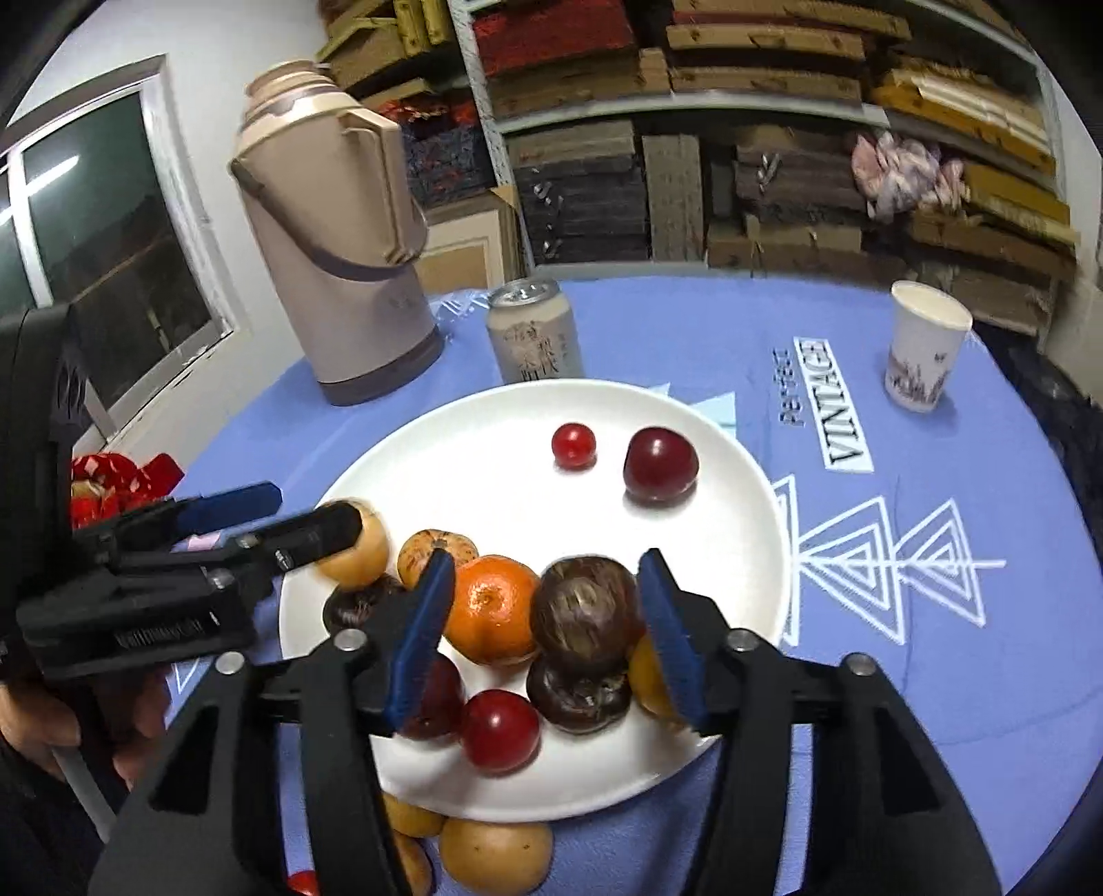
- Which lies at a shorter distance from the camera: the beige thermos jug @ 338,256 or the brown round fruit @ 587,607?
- The brown round fruit.
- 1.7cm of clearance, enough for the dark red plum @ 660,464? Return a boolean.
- False
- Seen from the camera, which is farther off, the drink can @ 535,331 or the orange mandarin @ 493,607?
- The drink can.
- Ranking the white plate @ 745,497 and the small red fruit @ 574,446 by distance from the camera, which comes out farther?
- The small red fruit.
